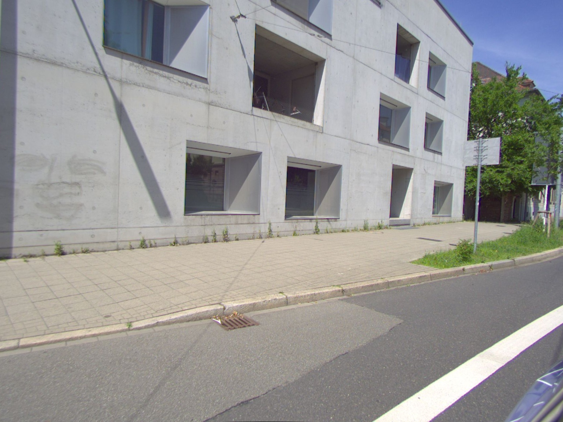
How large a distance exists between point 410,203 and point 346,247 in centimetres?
1048

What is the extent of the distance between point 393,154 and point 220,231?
35.1 ft

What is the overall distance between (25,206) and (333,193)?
1043cm

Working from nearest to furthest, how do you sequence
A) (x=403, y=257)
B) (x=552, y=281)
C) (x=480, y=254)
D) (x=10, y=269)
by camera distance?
(x=10, y=269)
(x=552, y=281)
(x=403, y=257)
(x=480, y=254)

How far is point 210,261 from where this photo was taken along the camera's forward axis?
7299 mm

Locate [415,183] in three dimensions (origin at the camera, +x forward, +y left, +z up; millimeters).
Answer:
(19239, -7222, 1414)

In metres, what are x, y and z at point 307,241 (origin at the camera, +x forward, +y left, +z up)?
(11.05, -0.82, -0.91)

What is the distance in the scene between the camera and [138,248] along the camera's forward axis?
823 cm

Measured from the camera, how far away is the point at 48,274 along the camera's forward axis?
18.9 ft

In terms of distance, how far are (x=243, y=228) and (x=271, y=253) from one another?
7.59 feet

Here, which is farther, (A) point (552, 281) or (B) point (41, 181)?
(A) point (552, 281)

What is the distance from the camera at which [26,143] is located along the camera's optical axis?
6.62 meters

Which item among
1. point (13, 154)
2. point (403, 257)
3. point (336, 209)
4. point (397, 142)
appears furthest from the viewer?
point (397, 142)

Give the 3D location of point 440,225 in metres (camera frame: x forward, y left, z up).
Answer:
(19.85, -8.85, -0.80)

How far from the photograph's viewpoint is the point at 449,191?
23.5 meters

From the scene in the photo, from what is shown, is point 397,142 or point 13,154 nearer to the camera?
point 13,154

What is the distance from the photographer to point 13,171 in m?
6.50

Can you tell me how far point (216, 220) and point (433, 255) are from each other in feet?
19.6

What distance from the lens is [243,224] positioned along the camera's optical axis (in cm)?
1075

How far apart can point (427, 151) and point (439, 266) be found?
529 inches

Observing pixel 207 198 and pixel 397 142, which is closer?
pixel 207 198

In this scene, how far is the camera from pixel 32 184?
6722 mm

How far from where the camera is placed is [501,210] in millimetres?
28085
